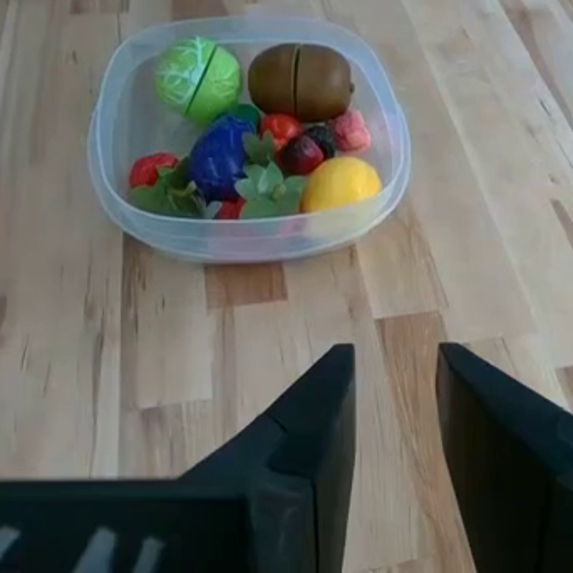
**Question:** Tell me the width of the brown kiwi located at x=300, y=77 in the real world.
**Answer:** roughly 6.4 cm

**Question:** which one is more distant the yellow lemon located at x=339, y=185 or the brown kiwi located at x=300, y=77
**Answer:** the brown kiwi

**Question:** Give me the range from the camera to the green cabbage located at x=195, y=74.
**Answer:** roughly 31.8 cm

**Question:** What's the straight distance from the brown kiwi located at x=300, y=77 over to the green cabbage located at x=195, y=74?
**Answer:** roughly 6.2 cm

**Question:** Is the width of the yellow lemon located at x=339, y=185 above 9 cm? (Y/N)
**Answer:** N

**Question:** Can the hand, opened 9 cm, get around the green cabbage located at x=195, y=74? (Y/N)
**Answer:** Y

